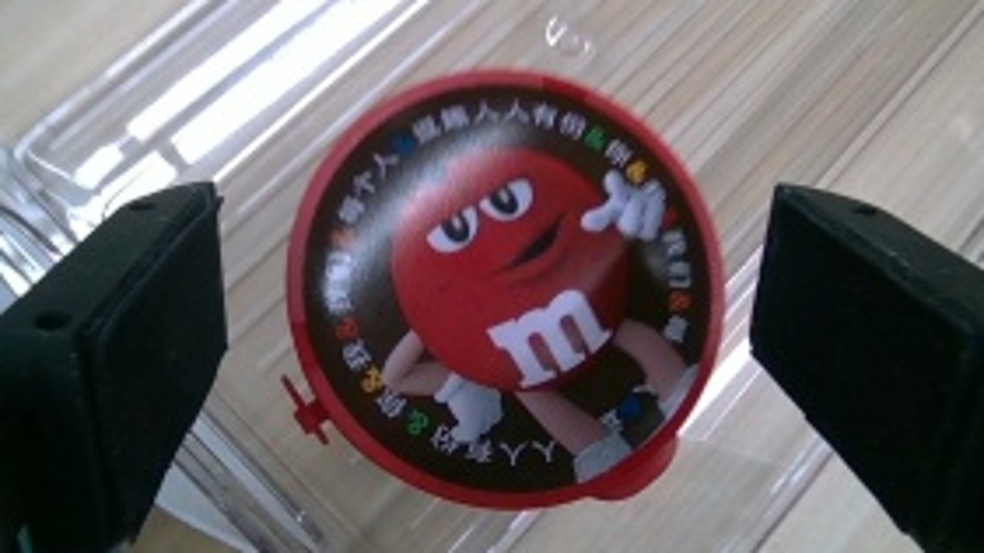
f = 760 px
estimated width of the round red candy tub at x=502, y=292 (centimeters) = 5.2
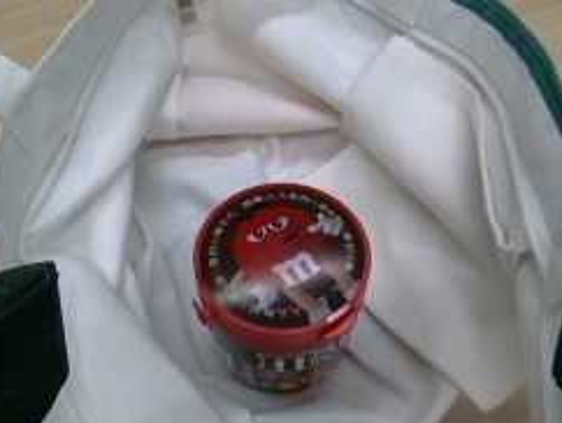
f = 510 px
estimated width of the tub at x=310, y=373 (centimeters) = 5.8
